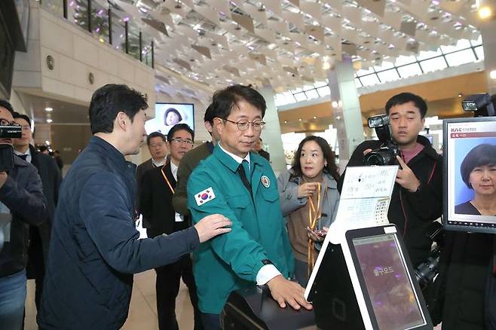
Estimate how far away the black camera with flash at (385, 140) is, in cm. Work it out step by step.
Edges: (383, 114), (382, 165)
Physical size ≈ 21.8 cm
Size in pixels = sqrt((383 - 382)^2 + (165 - 114)^2) = 51 px
Focal length ≈ 390 px
Distance from the camera = focal length * physical size / size in pixels = 390 * 21.8 / 51 = 166.7 cm
